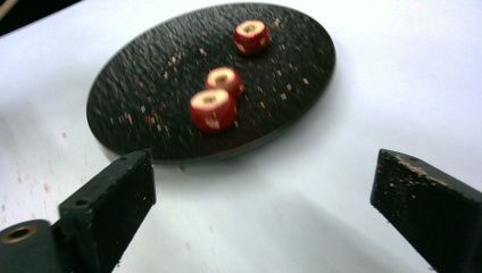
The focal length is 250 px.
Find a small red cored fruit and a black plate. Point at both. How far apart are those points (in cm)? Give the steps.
Small red cored fruit: pixel (213, 112), depth ≈ 15.7 cm
Black plate: pixel (149, 80), depth ≈ 22.9 cm
Offset across the image ≈ 7.7 cm
Depth offset = 22.9 - 15.7 = 7.2 cm
Distance = sqrt(offset across the image^2 + depth offset^2) = sqrt(7.7^2 + 7.2^2) = 10.5 cm
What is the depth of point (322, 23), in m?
0.258
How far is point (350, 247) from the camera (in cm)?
12.4
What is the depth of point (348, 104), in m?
0.184
